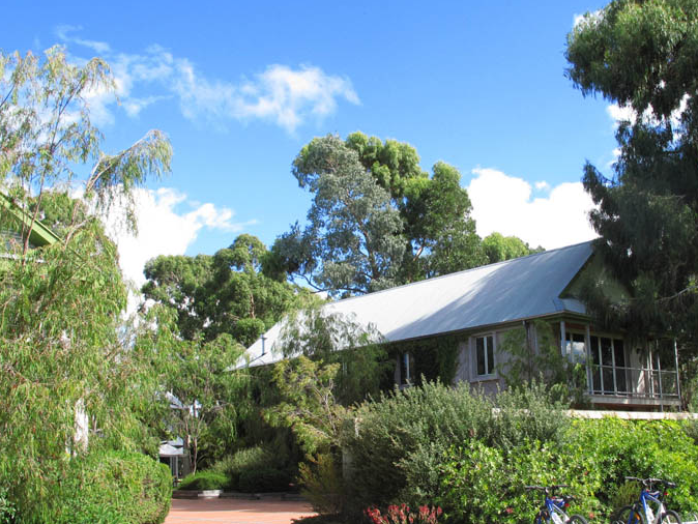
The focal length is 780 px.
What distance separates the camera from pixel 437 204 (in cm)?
5106

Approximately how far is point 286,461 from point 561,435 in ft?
55.4

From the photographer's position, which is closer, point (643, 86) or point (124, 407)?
point (124, 407)

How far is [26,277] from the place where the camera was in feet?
30.8

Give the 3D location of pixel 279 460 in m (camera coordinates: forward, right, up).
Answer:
(27.54, -2.48, -7.05)

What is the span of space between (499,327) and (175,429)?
508 inches

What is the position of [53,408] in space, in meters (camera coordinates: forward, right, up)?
(9.00, -3.37, -1.68)

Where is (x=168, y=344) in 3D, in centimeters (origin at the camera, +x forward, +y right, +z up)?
(1028, -236, -108)

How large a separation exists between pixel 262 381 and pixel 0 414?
69.3 feet

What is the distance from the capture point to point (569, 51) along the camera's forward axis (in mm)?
27001

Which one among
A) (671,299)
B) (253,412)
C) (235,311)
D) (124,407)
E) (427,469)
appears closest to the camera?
(124,407)

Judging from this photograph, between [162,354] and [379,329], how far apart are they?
20.1m

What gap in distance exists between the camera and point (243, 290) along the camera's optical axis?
147 feet

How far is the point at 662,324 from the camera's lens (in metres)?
23.9

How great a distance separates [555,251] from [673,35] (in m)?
8.90

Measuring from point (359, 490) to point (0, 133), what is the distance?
7.80 meters

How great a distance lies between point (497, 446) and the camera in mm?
12073

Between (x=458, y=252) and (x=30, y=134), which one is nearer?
(x=30, y=134)

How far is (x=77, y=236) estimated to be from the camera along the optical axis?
32.2 feet

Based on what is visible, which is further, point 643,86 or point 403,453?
point 643,86

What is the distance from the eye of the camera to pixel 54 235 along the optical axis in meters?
10.9

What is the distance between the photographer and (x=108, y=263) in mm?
9921

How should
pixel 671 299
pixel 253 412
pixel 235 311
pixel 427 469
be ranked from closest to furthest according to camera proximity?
pixel 427 469
pixel 671 299
pixel 253 412
pixel 235 311
